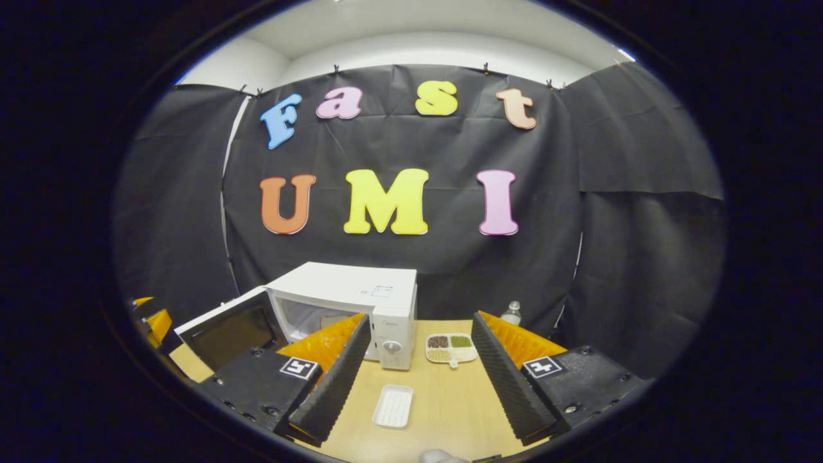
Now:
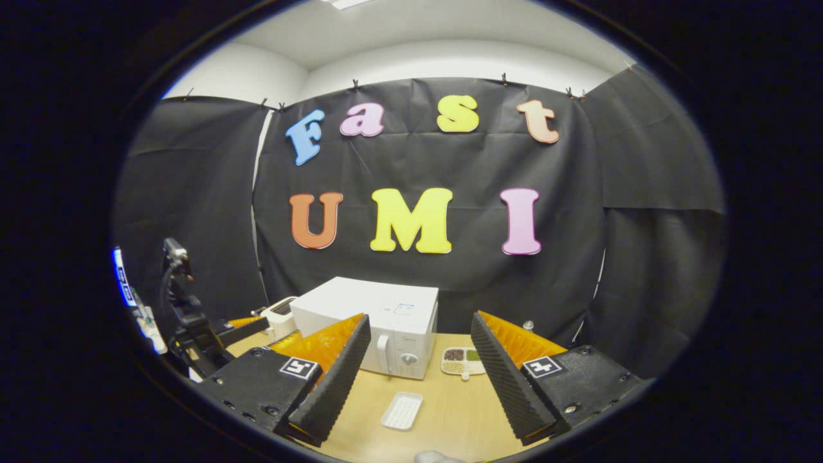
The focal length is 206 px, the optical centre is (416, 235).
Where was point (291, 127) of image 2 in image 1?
[266, 111]
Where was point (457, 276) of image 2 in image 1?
[434, 258]
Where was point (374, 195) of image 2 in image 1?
[348, 177]
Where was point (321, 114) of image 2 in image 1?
[298, 98]
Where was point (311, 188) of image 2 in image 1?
[283, 171]
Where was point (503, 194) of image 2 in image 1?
[479, 175]
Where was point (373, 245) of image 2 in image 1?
[346, 228]
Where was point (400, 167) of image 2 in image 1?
[375, 148]
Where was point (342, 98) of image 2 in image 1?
[321, 82]
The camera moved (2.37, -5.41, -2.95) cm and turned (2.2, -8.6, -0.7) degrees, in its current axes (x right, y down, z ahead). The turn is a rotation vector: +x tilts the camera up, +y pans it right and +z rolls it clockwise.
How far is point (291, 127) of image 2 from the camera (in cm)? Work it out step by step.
Match in image 1: (266, 111)
Lens distortion: too large to triangulate
Depth by eye: about 88.3 cm
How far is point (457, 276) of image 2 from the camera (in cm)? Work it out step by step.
Match in image 1: (434, 258)
Lens distortion: small
Without the rotation = (434, 258) rotated by (-2.2, 8.6, 0.7) degrees = (466, 267)
Shift in x = 466 - 457 = 9 px, too small to triangulate
Depth by eye: about 84.4 cm
